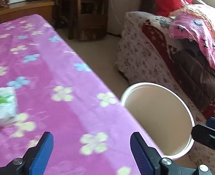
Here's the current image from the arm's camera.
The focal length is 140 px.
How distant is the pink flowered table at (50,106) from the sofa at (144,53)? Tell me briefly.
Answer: Straight line: 68.6 centimeters.
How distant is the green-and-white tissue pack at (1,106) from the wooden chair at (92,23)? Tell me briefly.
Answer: Straight line: 130.1 centimeters.
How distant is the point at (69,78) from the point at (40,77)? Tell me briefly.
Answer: Straight line: 5.8 centimeters.
